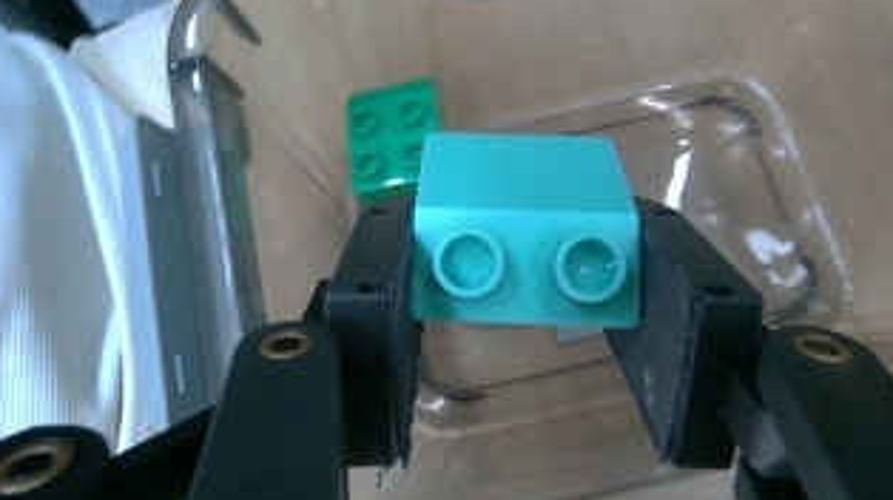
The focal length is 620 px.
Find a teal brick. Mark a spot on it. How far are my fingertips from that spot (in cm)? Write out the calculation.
Where the fingertips would meet: pixel (502, 253), depth ~ 11.2 cm
Teal brick: pixel (524, 214), depth ~ 9.4 cm
Forward = object depth - fingertip depth = 9.4 - 11.2 = -1.8 cm
Right of the fingertips ~ 0.2 cm
Down from the fingertips ~ -0.7 cm
Straight-line distance = sqrt(forward**2 + right**2 + down**2) = sqrt((-1.8)**2 + 0.2**2 + (-0.7)**2) = 1.9 cm
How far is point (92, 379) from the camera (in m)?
0.269
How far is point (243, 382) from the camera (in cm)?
6.3
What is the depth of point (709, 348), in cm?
7.5
